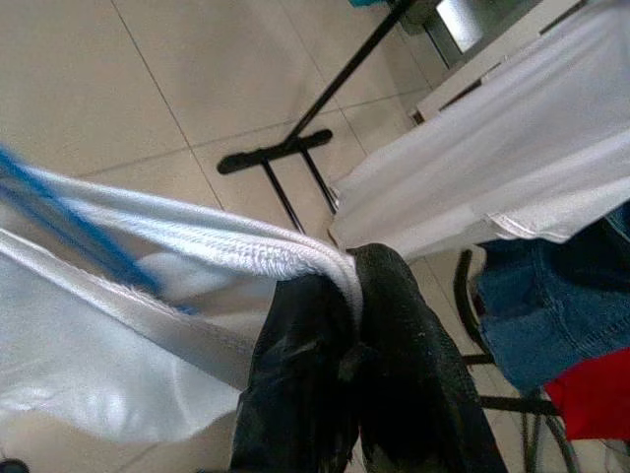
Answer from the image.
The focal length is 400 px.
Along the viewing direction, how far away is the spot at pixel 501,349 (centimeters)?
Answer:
61.5 centimeters.
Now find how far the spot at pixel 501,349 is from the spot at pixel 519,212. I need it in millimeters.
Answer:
Around 228 millimeters, point to point.
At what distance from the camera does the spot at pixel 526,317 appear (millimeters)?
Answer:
Approximately 591 millimeters.
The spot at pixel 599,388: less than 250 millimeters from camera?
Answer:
no
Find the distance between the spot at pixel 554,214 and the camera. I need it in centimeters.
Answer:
Depth: 50.6 centimeters.
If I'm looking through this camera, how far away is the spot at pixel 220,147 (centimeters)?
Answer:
101.4 centimeters.
